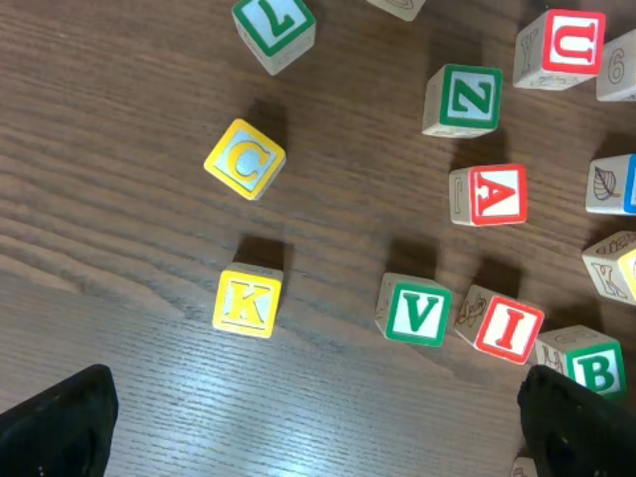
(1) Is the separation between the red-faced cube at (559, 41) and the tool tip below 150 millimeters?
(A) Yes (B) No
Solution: B
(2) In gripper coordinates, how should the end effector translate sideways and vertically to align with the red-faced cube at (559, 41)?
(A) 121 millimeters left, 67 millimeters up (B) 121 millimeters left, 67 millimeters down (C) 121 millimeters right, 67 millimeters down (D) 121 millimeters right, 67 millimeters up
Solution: D
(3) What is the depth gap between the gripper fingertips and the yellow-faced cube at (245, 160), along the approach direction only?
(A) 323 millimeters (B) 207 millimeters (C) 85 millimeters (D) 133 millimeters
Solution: D
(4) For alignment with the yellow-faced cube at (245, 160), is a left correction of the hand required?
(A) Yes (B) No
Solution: A
